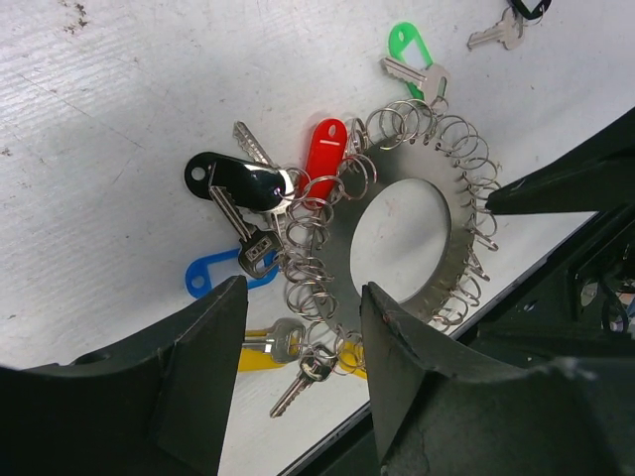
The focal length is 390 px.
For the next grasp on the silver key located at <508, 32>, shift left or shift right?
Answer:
right
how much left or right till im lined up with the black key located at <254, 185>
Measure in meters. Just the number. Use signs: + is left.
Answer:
+0.025
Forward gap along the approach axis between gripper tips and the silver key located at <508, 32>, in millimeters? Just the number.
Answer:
187
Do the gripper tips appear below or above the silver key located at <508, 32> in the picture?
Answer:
Below
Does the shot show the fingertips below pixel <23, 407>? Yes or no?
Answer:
No
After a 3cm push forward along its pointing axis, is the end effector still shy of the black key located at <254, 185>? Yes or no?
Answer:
Yes
